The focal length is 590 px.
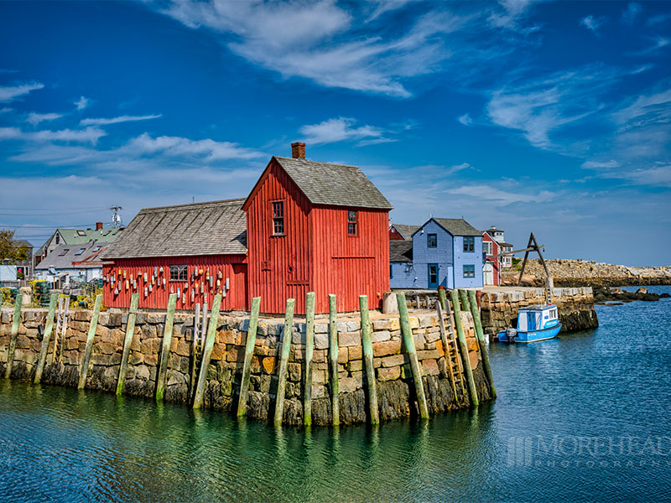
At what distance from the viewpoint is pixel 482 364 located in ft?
69.0

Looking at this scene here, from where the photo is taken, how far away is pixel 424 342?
60.8 ft

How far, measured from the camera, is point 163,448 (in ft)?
53.7

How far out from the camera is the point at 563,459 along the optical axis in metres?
15.7

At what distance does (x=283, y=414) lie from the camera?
17.1 m

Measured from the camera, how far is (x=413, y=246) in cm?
5415

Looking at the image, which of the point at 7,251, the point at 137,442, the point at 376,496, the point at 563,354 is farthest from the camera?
the point at 7,251

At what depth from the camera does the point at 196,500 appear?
1316 centimetres

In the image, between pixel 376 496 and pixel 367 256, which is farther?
pixel 367 256

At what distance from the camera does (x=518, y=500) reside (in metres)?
13.3

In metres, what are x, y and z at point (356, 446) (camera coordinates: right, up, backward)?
(0.55, -5.22, -15.87)

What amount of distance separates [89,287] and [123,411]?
2220 centimetres

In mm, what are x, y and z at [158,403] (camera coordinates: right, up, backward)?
(-6012, -5184, -20212)

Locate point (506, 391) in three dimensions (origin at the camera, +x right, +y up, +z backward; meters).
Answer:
(6.73, -5.51, -23.38)

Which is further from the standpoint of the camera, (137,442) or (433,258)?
(433,258)

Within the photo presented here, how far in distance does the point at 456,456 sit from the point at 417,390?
8.08 feet

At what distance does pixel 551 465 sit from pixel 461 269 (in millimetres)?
37290

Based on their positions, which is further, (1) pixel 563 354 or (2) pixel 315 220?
(1) pixel 563 354

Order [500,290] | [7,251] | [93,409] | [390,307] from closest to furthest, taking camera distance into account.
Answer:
1. [93,409]
2. [390,307]
3. [500,290]
4. [7,251]

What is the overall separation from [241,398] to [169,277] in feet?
40.4

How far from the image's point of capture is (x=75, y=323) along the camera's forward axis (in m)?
23.9

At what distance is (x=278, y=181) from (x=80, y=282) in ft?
101

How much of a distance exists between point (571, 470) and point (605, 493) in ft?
4.16
